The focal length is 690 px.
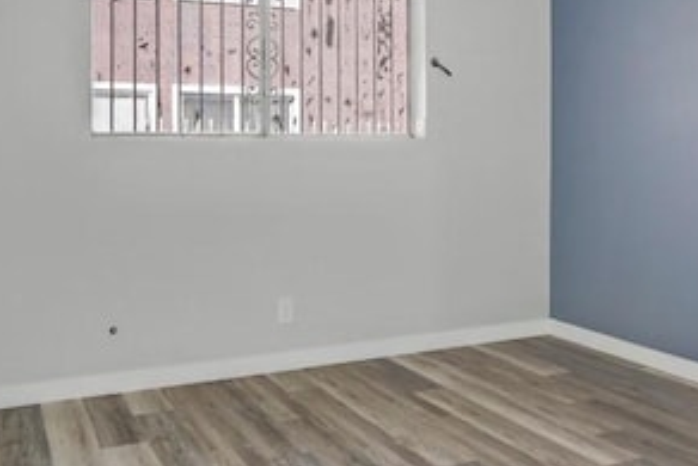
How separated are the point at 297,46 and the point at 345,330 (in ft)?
5.04

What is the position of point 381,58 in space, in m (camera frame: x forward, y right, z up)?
(3.90, 0.17, 1.00)

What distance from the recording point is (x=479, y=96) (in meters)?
4.07

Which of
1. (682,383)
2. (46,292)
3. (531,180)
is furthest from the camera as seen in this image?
(531,180)

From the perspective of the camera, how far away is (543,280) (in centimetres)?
442

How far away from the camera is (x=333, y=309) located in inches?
147

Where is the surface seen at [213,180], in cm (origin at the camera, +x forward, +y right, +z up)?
(333, -67, 26)

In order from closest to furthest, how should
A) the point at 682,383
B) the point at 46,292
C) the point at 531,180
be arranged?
1. the point at 46,292
2. the point at 682,383
3. the point at 531,180

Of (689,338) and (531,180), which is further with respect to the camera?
(531,180)

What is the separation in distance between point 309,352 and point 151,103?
1.50 m

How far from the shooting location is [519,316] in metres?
4.36

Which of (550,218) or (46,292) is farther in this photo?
(550,218)

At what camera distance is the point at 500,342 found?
166 inches

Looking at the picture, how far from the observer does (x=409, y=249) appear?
12.9 feet

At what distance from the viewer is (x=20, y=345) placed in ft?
9.72

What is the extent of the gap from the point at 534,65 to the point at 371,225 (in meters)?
1.46

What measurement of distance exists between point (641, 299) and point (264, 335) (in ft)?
6.49

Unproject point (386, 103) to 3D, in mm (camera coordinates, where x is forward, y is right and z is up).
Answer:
(3934, 197, 747)

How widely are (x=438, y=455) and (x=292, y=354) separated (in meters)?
1.12

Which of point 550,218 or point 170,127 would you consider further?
point 550,218

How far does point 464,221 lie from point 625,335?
1015 millimetres

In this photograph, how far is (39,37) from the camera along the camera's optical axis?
2854 millimetres

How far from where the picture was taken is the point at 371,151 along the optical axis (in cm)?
376
